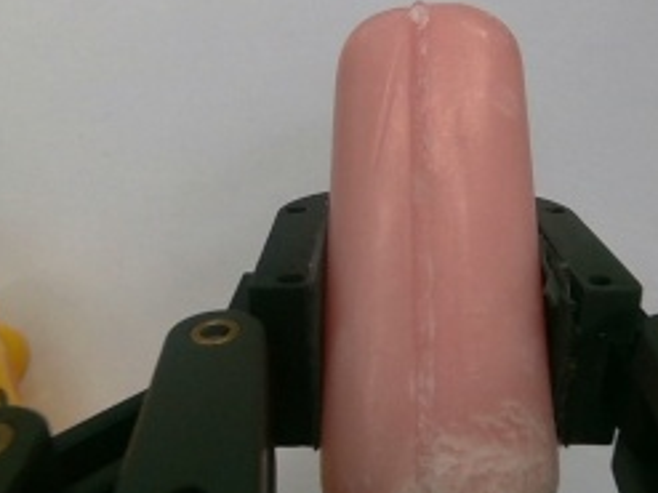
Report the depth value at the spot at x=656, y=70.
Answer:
About 263 mm from the camera.
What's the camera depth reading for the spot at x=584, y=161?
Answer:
Approximately 243 mm.
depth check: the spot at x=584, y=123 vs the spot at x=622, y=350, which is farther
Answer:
That's the spot at x=584, y=123.
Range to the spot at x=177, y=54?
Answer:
Depth: 291 mm.
